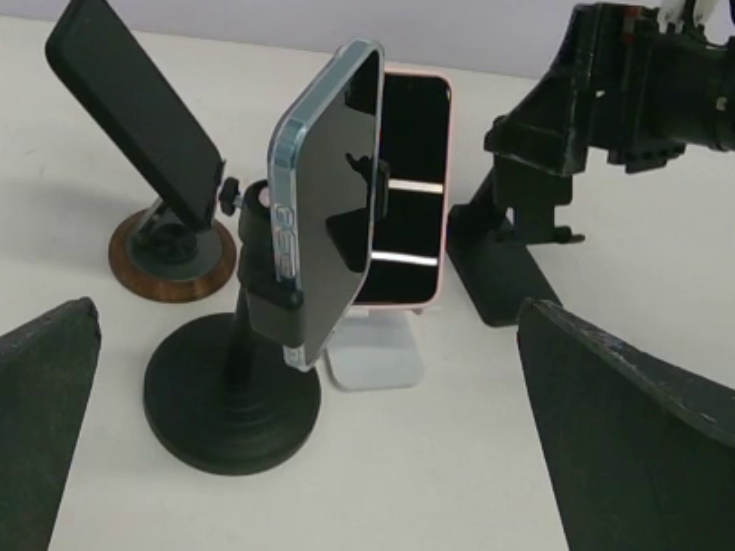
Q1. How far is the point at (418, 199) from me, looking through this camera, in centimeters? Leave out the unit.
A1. 44.8

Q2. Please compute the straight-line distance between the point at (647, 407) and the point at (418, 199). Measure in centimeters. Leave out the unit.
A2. 35.8

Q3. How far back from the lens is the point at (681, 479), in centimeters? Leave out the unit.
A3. 8.8

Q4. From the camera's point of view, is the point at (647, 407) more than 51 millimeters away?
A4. yes

